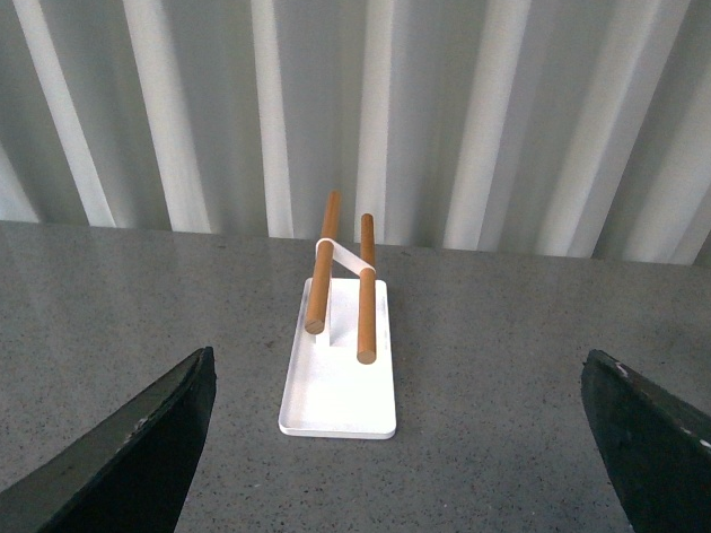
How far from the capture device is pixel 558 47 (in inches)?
22.72

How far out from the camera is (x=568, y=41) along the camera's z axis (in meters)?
0.575

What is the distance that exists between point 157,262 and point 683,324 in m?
0.717

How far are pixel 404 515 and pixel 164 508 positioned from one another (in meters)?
0.313

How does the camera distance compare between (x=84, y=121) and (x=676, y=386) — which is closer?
(x=676, y=386)

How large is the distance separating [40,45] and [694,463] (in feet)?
2.443

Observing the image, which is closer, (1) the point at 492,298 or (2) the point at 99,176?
(1) the point at 492,298

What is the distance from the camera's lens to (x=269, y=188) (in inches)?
27.04

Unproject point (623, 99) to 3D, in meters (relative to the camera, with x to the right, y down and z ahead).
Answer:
(0.344, -0.214, 0.577)

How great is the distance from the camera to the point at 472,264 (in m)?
0.681

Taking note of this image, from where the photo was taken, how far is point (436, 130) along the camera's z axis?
649 mm

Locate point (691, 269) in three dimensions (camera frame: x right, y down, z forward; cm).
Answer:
(52.7, 0.5, 70.1)

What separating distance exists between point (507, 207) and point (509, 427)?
1.237ft

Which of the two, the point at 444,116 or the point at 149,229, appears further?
the point at 149,229

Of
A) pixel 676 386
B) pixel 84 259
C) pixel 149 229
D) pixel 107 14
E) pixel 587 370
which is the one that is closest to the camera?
pixel 587 370

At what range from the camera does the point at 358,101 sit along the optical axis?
619mm

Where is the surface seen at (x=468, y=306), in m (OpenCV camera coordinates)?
(0.148, 0.052, 0.587)

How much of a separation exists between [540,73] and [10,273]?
759 millimetres

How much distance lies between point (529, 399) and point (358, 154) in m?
0.402

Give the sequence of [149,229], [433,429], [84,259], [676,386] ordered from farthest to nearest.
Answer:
1. [149,229]
2. [84,259]
3. [676,386]
4. [433,429]

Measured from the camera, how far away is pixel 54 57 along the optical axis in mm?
575

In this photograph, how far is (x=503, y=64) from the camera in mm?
558

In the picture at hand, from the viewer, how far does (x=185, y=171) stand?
0.669 m
